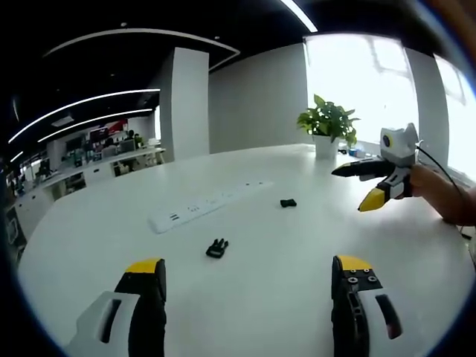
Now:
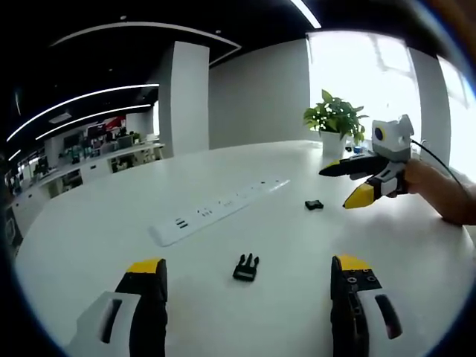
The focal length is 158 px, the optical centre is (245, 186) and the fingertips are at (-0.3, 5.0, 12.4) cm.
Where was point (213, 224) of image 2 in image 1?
[199, 217]
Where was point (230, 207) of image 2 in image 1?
[215, 204]
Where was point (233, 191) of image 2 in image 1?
[222, 191]
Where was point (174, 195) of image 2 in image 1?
[171, 195]
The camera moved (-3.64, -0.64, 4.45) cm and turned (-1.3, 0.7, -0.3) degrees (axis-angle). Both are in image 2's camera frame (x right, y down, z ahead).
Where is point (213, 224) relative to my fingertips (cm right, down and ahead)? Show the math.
Same point in image 1: (199, 217)
Lens distortion: too large to triangulate
Depth by eye ≈ 20.8 cm
Right of the camera ≈ -4.3 cm
Down from the camera ≈ 5.2 cm
Offset = (right, down, depth) − fingertips = (-4.3, 5.2, 20.8) − (-0.3, 5.0, 12.4) = (-4.0, 0.2, 8.4) cm
If I closed now, would that point be between the fingertips? no
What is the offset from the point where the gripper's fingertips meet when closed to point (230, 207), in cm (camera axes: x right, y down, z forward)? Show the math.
Same point in image 1: (215, 204)
Lens distortion: small
With the camera's turn undone = (215, 204) rotated by (1.3, -0.7, 0.3) degrees = (213, 200)
Disparity in x = 213 − 230 = -17 px
Pixels from centre = 213 − 245 = -32 px
Depth = (focal length × move right − pixels from centre × move ahead) ÷ disparity = (158 × (-3.64) − (-32) × 4.45) ÷ (-17) = (-575.12 − (-142.4)) ÷ (-17) = -432.72 ÷ (-17) = 25.5 cm
Right of the camera = (x − centre x) × depth ÷ focal length = (230 − 245) × 25.5 ÷ 158 = -2.4 cm
Down from the camera = (y − centre y) × depth ÷ focal length = (207 − 186) × 25.5 ÷ 158 = 3.4 cm
Offset = (right, down, depth) − fingertips = (-2.4, 3.4, 25.5) − (-0.3, 5.0, 12.4) = (-2.1, -1.6, 13.1) cm
If I closed now, would that point be between the fingertips? no
